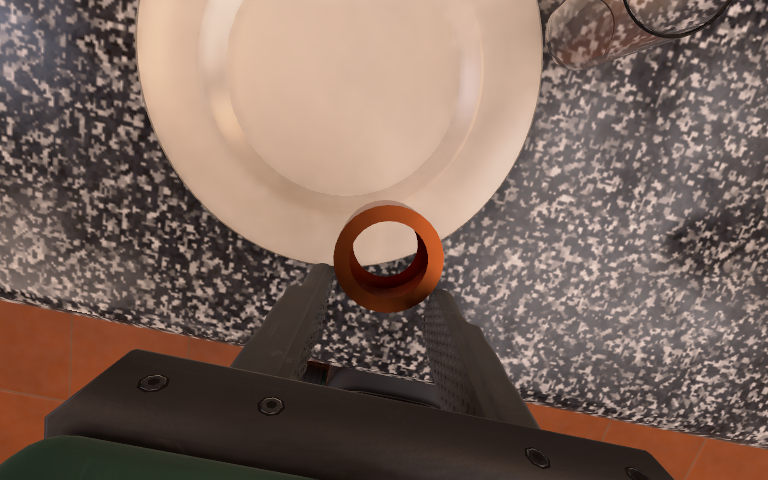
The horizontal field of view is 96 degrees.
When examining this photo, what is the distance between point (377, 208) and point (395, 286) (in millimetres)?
67

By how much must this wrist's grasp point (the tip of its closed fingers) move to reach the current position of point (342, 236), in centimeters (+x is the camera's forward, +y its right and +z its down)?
(-1.1, -1.8, -3.2)

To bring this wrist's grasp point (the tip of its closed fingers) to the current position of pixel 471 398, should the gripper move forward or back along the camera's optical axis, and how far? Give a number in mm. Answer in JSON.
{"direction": "back", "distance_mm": 82}

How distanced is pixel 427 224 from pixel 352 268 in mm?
65

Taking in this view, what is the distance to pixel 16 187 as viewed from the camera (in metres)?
0.27

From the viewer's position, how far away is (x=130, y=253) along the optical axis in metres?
0.29

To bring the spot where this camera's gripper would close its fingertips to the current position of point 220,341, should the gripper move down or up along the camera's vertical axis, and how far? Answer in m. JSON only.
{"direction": "down", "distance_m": 0.062}

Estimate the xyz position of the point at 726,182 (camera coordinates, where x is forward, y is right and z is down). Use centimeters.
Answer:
(28.1, 27.8, -4.7)

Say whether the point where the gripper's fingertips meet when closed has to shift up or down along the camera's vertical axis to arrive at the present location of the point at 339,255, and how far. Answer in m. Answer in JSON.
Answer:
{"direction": "up", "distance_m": 0.023}

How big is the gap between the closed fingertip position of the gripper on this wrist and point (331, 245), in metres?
0.10

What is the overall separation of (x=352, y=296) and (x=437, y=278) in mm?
45

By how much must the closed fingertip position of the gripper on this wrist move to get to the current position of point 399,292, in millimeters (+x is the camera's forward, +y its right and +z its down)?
(26, 12, 1)

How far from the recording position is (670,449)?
4.715 feet

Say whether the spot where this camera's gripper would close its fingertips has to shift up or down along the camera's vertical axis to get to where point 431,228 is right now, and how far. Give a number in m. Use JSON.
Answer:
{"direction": "up", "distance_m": 0.036}

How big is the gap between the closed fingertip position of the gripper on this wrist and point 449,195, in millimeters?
116

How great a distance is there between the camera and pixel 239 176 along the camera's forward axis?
25.9cm

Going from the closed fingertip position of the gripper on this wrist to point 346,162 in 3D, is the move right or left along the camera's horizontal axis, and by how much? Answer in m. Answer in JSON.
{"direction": "left", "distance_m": 0.026}

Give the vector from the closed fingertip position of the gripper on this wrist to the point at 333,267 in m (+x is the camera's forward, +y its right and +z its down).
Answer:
(-0.008, -0.023, -0.017)

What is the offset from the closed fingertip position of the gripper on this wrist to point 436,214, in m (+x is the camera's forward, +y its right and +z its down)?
(0.084, 0.043, -0.050)

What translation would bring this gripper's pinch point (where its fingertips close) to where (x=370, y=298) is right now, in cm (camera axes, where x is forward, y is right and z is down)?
(-0.5, -0.4, 0.0)
